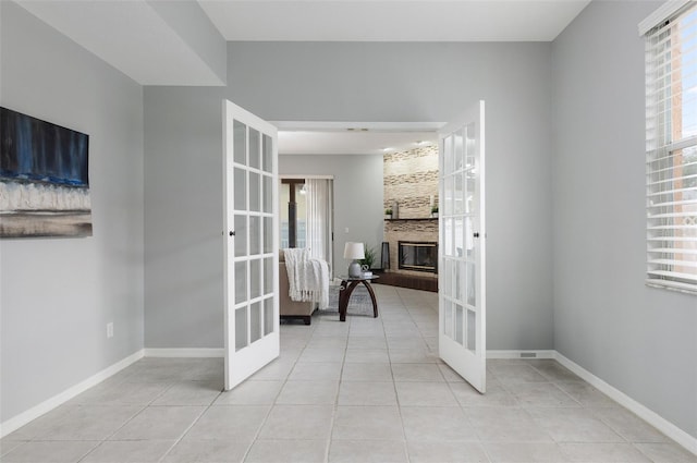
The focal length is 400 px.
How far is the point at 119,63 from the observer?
10.3ft

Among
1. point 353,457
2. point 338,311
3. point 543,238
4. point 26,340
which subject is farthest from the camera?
point 338,311

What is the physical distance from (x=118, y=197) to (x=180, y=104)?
992 millimetres

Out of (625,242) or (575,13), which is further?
(575,13)

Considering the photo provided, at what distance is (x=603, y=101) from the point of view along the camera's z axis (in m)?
2.76

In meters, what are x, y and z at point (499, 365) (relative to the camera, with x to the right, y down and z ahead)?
(1.27, 1.12, 3.35)

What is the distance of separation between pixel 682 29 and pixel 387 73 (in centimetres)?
205

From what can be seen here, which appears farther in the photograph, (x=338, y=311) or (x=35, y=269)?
(x=338, y=311)

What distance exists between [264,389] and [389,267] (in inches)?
236

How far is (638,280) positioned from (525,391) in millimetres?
1039

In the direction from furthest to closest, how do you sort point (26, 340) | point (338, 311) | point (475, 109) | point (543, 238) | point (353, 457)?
1. point (338, 311)
2. point (543, 238)
3. point (475, 109)
4. point (26, 340)
5. point (353, 457)

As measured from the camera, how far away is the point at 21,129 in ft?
7.61

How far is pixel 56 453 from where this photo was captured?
2.03 m

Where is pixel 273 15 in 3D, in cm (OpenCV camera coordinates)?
(-58, -169, 312)

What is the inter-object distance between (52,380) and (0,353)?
0.47 metres

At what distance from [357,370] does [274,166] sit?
1896mm

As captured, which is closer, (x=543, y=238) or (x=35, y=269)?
(x=35, y=269)

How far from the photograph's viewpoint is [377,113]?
3.58 metres

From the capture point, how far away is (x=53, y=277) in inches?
102

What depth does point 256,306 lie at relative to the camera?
3.25 meters

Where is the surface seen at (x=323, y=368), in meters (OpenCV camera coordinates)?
(-0.20, 1.13, 3.28)

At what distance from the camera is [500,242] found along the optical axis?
11.6ft

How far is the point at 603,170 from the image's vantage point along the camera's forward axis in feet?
9.07
